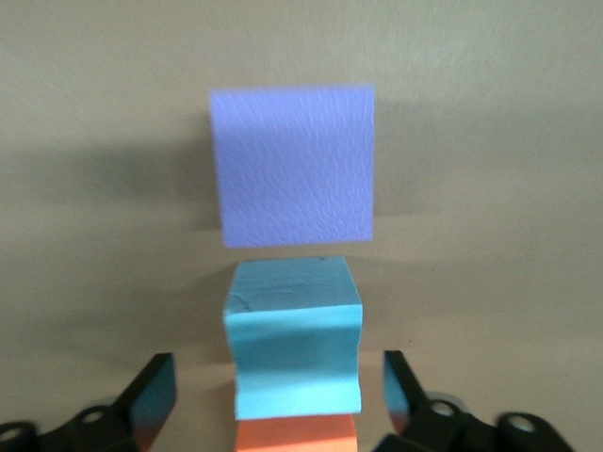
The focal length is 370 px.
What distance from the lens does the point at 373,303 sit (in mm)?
219

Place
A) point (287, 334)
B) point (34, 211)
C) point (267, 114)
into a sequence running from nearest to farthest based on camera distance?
1. point (267, 114)
2. point (287, 334)
3. point (34, 211)

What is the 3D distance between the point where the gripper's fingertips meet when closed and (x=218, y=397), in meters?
0.096

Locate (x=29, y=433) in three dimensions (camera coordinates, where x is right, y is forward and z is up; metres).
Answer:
(-0.074, 0.098, -0.056)

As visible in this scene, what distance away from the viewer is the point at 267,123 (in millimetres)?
126

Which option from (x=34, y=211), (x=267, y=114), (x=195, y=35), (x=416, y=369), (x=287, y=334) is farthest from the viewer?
(x=416, y=369)

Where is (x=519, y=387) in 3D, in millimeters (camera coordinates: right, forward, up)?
(146, 244, -108)

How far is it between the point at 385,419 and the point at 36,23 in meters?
0.298

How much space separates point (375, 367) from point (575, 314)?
13.1cm

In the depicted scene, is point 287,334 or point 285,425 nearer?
point 287,334

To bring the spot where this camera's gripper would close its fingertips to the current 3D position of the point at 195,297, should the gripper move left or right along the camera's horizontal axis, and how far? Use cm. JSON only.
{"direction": "left", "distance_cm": 5.2}

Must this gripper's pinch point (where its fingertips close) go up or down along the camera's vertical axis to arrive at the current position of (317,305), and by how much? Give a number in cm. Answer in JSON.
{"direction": "up", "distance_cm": 2.8}

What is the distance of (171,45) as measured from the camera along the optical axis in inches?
6.76

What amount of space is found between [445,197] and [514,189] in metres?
0.040

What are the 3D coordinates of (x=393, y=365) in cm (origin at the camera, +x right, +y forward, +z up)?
(3.3, 13.5, -5.1)

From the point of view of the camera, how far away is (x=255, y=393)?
15.5cm

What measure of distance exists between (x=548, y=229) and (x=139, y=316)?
0.245 m

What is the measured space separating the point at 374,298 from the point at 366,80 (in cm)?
12.3

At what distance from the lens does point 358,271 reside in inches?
8.37

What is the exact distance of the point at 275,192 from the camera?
0.133 m

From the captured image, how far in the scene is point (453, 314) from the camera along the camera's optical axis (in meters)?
0.224

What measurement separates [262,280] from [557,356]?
0.206 m

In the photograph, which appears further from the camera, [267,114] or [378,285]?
[378,285]

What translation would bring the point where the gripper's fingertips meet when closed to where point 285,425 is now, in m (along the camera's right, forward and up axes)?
(0.001, 0.029, -0.046)

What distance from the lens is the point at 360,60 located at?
0.585 ft

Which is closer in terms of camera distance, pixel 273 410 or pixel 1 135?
pixel 273 410

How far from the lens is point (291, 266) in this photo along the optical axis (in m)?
0.194
